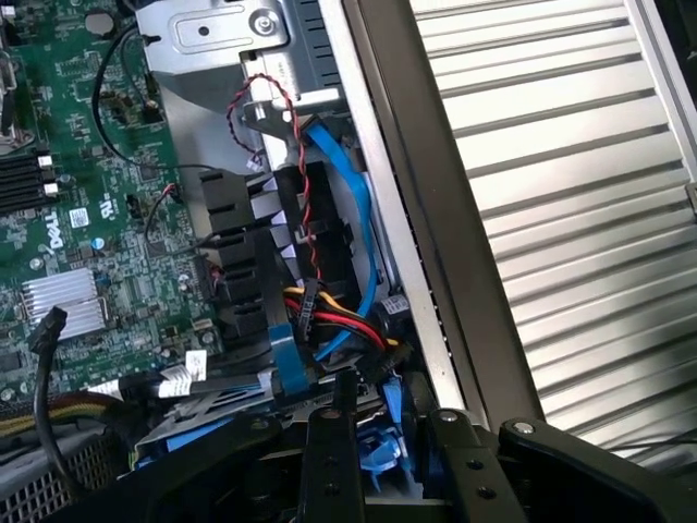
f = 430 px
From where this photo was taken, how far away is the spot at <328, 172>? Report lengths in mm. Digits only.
258
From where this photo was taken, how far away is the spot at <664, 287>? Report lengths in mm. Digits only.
413
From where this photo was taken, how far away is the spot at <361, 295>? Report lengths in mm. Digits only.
246
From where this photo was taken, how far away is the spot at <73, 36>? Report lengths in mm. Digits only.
329
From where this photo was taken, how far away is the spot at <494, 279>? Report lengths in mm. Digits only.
191
